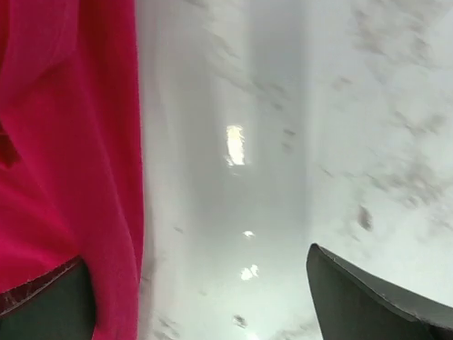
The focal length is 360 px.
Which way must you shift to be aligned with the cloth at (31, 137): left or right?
Left.
